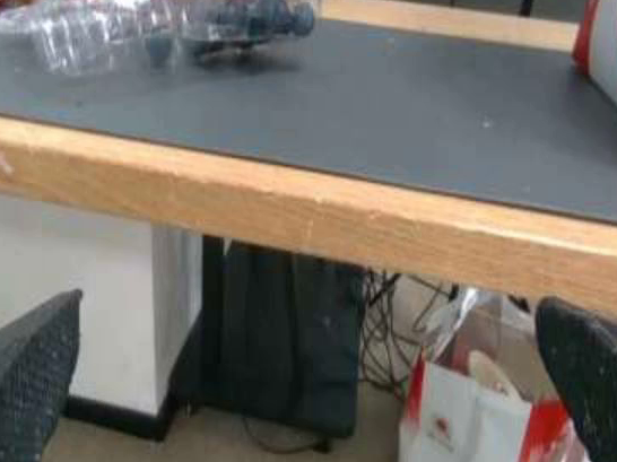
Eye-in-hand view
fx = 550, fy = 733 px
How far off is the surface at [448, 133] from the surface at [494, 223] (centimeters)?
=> 9.5 centimeters
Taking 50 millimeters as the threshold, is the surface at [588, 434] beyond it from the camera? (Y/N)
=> Y
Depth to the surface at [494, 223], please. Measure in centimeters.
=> 27.7 centimeters
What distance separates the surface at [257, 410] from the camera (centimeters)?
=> 124.3 centimeters
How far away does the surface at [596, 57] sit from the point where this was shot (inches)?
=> 19.3 inches
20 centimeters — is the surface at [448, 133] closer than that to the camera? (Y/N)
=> N
